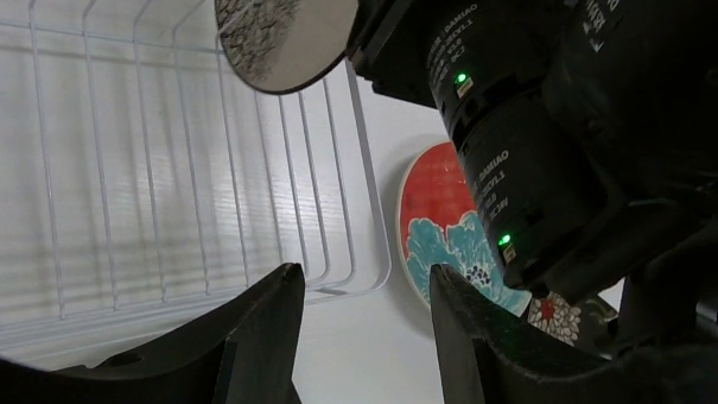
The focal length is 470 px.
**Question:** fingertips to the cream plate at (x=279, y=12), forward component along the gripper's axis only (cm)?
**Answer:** 20 centimeters.

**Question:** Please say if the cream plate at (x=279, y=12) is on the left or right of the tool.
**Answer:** Left.

